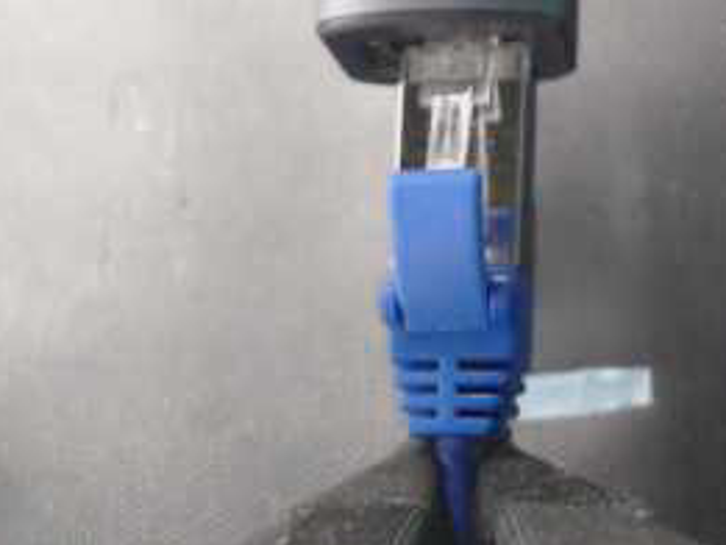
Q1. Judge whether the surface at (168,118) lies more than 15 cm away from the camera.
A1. yes

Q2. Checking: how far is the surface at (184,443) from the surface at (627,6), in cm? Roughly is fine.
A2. 8 cm

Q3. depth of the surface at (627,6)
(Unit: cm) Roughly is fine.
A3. 24 cm

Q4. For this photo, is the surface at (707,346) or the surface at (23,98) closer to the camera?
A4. the surface at (707,346)

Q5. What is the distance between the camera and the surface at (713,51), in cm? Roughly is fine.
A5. 24 cm

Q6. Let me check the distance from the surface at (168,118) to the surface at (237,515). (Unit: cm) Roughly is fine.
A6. 6 cm

